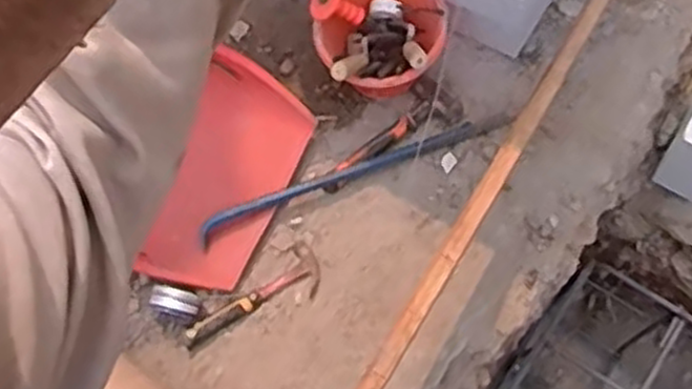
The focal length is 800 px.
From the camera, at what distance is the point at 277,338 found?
1479 millimetres

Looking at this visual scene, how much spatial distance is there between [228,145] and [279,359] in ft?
1.391

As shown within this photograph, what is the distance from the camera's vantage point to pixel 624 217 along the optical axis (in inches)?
70.66

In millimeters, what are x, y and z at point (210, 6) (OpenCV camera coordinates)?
(-60, -84, 362)

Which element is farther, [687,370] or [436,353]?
[687,370]

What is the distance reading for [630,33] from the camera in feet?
5.365

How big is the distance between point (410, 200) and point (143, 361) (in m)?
0.584

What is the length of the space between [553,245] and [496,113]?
0.298 meters

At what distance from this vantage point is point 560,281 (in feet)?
5.137

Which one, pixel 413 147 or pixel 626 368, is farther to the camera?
pixel 626 368

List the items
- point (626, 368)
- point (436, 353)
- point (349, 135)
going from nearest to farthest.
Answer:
1. point (436, 353)
2. point (349, 135)
3. point (626, 368)

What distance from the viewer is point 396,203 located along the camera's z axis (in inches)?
61.38

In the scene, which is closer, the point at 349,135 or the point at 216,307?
the point at 216,307

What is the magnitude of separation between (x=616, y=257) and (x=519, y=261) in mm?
550

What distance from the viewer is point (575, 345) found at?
221.9 centimetres

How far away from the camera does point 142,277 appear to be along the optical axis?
1.497m

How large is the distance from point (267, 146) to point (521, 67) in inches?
21.32

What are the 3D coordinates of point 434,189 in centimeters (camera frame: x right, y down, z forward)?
(17.3, -0.9, 156.0)

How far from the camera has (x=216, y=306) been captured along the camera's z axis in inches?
58.09

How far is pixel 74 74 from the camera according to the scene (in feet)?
1.103

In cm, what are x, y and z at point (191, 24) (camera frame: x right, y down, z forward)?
(-6.9, -7.5, 36.1)

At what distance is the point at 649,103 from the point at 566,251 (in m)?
0.348

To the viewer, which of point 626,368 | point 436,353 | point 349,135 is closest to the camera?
point 436,353
